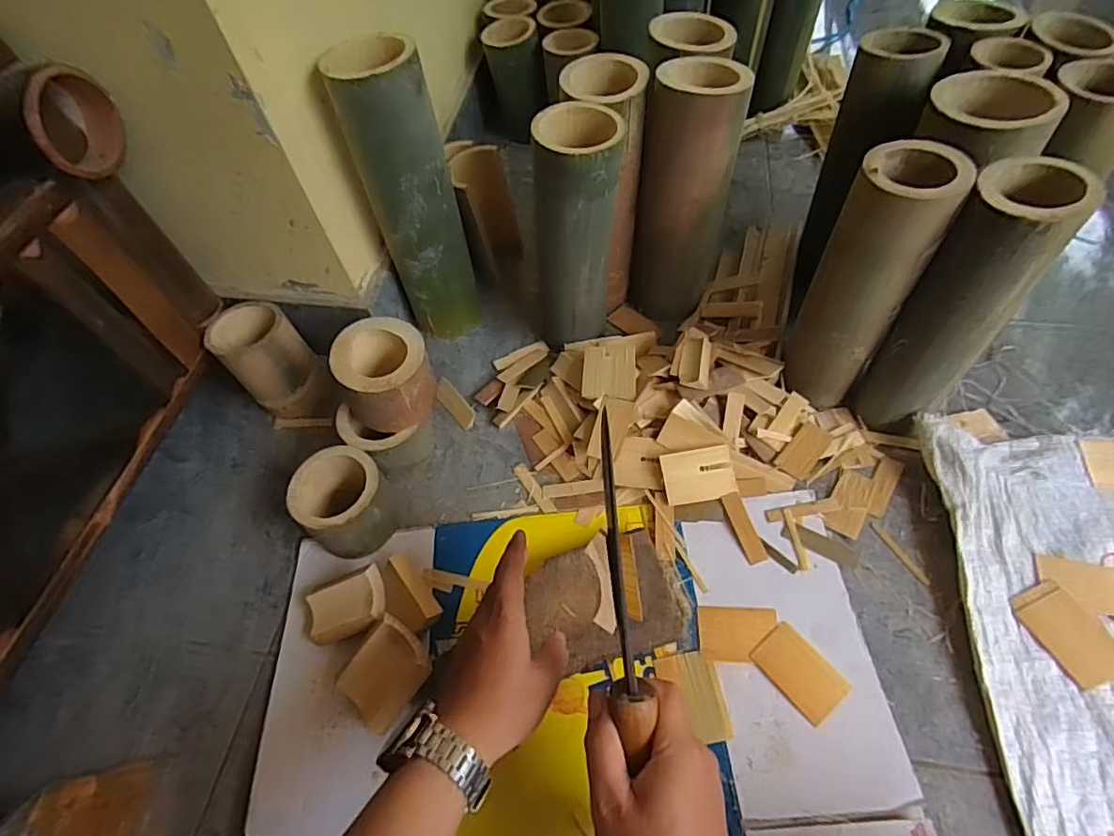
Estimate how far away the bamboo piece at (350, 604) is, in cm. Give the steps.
Edge pixels: (308, 626), (384, 589)
Actual span ≈ 8.0 cm
Span in the image = √((384 - 308)² + (626 - 589)²) = 85 px
Focal length ≈ 560 px
Distance = focal length × actual span / span in the image = 560 × 8.0 / 85 = 52.7 cm
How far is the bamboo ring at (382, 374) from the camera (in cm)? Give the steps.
Edge pixels: (385, 316), (385, 433)
Actual span ≈ 12.0 cm
Span in the image = 433 - 316 = 117 px
Distance = focal length × actual span / span in the image = 560 × 12.0 / 117 = 57.4 cm
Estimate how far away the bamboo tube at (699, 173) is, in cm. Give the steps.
Edge pixels: (709, 56), (653, 320)
Actual span ≈ 30.4 cm
Span in the image = √((709 - 653)² + (320 - 56)²) = 270 px
Distance = focal length × actual span / span in the image = 560 × 30.4 / 270 = 63.1 cm
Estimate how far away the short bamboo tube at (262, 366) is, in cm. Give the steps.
Edge pixels: (218, 314), (312, 415)
Actual span ≈ 16.5 cm
Span in the image = √((312 - 218)² + (415 - 314)²) = 138 px
Distance = focal length × actual span / span in the image = 560 × 16.5 / 138 = 67.0 cm
